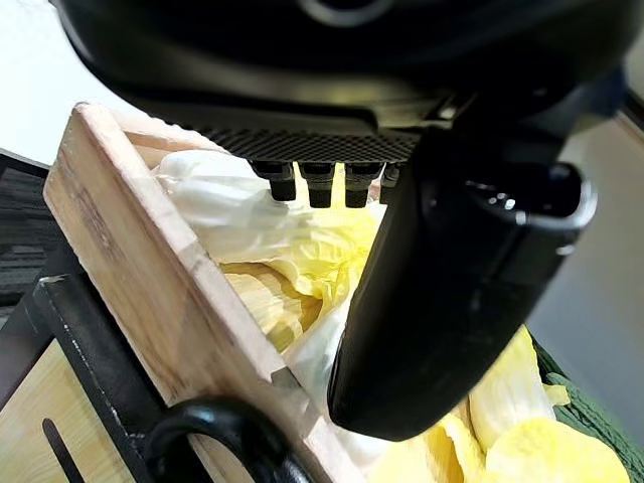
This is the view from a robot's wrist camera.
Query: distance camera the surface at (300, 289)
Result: 21.9 cm
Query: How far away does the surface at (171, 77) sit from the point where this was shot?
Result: 4.5 cm
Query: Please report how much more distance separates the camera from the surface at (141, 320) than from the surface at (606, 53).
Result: 10.1 cm
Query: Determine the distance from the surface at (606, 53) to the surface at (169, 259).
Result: 13.9 cm
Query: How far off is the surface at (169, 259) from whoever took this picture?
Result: 12.6 cm
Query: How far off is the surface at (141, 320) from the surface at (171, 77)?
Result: 12.9 cm
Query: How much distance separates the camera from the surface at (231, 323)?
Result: 11.9 cm
